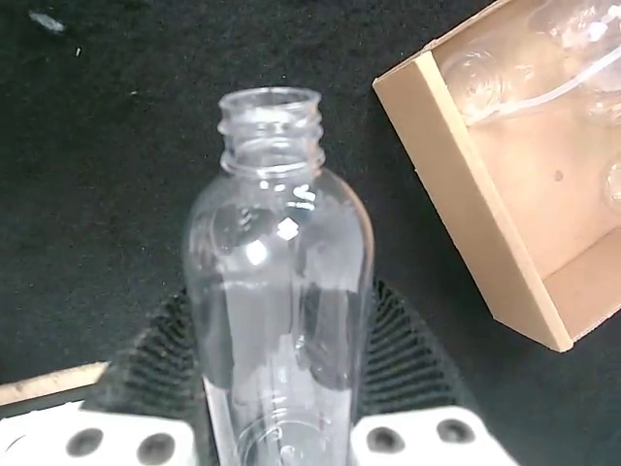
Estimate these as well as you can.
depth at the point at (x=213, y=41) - 20.7 cm
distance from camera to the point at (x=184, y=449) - 7.5 cm
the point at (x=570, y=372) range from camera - 27.2 cm
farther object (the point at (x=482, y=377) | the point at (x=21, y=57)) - The point at (x=482, y=377)
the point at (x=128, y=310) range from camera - 21.2 cm
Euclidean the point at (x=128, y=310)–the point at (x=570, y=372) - 26.0 cm
